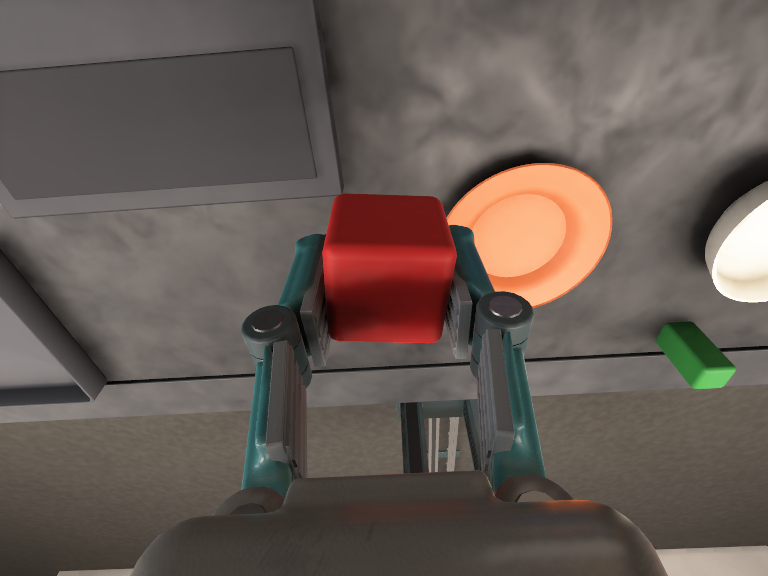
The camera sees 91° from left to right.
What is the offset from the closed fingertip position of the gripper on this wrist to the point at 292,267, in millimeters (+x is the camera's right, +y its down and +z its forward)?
(-31, -4, -11)

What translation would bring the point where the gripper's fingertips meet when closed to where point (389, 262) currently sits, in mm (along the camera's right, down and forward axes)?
(1, -4, -33)

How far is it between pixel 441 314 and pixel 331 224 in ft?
0.141

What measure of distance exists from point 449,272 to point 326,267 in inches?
1.36

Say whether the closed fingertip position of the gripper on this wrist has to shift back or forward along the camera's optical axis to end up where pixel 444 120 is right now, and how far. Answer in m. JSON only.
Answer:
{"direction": "forward", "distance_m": 0.111}

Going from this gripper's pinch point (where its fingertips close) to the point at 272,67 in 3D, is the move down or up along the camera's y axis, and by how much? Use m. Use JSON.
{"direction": "up", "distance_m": 0.120}

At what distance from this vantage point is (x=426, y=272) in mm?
106

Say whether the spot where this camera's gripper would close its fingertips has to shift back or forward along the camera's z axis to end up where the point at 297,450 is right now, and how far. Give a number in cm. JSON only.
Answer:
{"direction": "back", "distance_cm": 5.1}

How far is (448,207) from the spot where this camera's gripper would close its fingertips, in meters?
0.167

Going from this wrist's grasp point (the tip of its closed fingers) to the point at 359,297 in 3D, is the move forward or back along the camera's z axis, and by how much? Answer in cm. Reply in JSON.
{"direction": "back", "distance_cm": 2.5}

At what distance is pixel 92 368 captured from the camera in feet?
1.259

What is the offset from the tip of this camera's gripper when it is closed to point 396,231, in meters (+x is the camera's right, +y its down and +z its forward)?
(0.003, -0.013, -0.027)

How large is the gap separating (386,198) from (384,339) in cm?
4.7

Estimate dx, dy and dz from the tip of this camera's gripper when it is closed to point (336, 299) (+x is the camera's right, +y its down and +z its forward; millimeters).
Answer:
(-15, 7, -25)

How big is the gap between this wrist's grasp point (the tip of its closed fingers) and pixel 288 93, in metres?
0.149

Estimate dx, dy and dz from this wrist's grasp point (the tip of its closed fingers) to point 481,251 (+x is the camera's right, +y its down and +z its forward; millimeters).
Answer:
(78, -26, 168)

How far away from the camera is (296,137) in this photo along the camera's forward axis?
9.26 inches

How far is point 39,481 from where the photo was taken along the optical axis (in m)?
2.326

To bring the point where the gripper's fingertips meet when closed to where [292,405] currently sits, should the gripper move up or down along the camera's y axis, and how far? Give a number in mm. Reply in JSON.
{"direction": "down", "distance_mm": 31}

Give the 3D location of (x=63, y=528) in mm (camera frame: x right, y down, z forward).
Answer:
(-2356, 1768, 2777)
